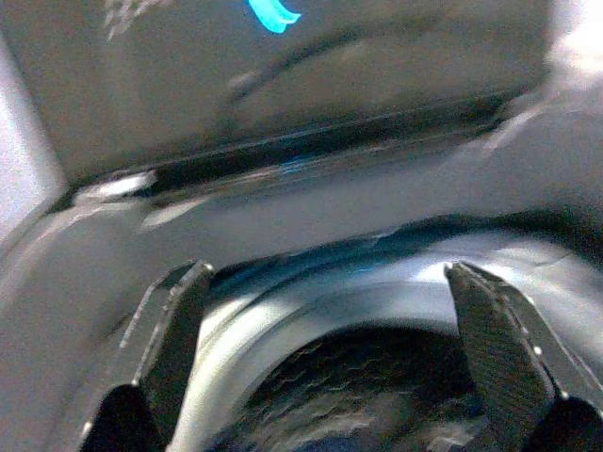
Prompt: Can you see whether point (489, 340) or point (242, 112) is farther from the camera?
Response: point (242, 112)

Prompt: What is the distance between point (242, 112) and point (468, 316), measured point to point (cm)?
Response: 28.7

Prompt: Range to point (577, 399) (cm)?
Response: 6.3

